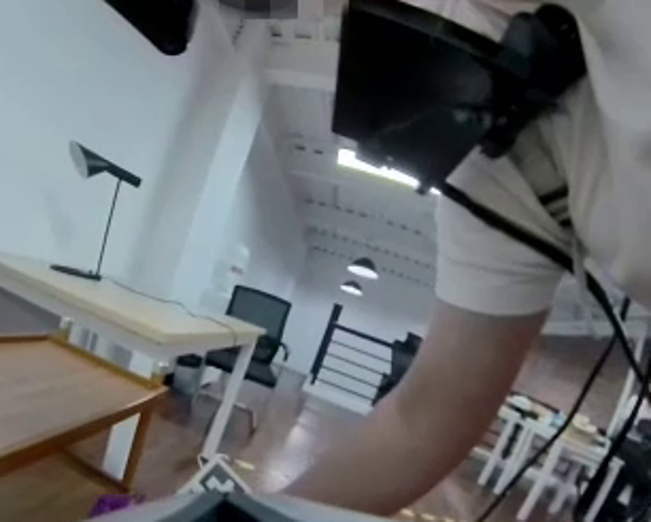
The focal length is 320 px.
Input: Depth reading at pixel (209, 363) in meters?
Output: around 1.73 m
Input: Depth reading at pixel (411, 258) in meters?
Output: around 5.06 m
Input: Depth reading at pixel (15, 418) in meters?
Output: around 0.19 m
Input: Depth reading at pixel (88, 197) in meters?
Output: around 1.22 m
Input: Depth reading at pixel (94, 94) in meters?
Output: around 1.13 m
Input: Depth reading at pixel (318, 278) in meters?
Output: around 5.21 m
